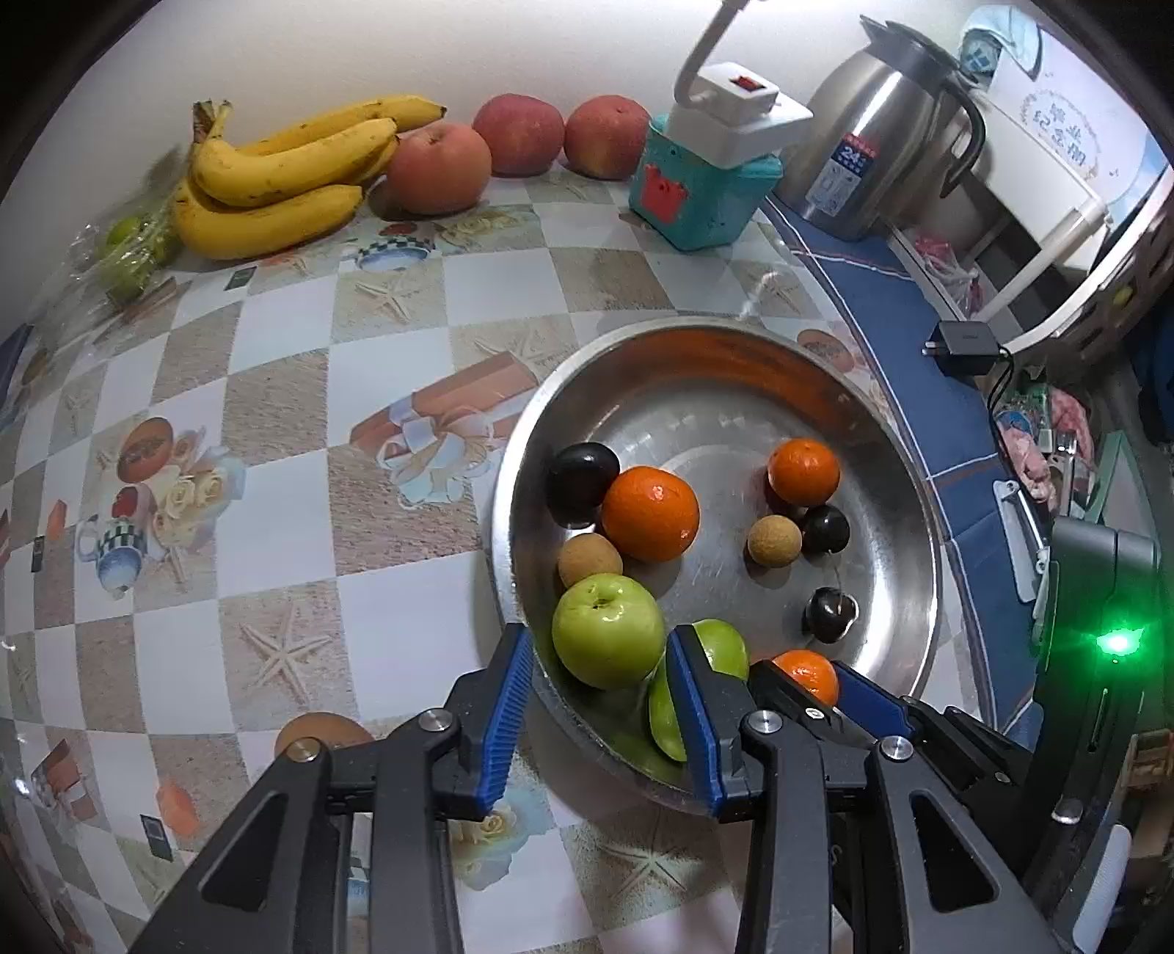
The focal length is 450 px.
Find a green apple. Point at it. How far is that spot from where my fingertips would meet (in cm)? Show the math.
Where the fingertips would meet: at (593, 634), depth ≈ 13.1 cm
Green apple: at (607, 630), depth ≈ 13.8 cm
Forward = object depth - fingertip depth = 13.8 - 13.1 = 0.7 cm
Right of the fingertips ≈ 0.4 cm
Down from the fingertips ≈ 0.1 cm
Straight-line distance = √(forward² + right² + down²) = √(0.7² + 0.4² + 0.1²) = 0.8 cm
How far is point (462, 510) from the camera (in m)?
0.188
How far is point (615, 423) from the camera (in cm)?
21.1
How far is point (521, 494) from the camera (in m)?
0.167
